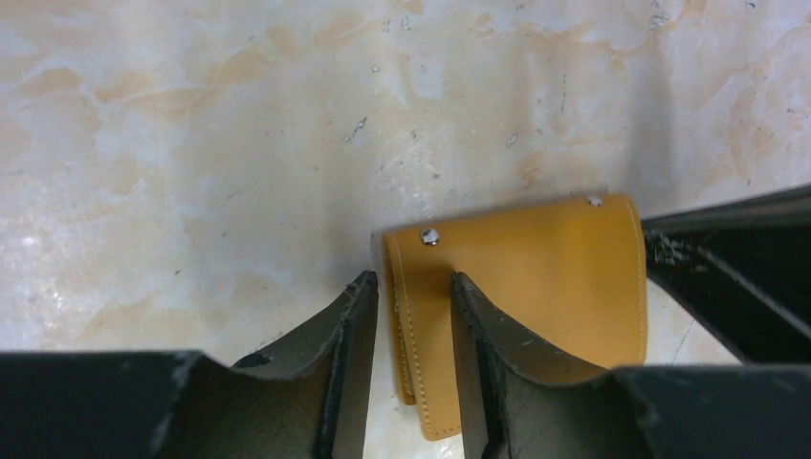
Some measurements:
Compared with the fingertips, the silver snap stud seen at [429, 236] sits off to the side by 0.6 centimeters to the right.
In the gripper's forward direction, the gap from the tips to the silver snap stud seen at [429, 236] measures 1.3 centimeters.
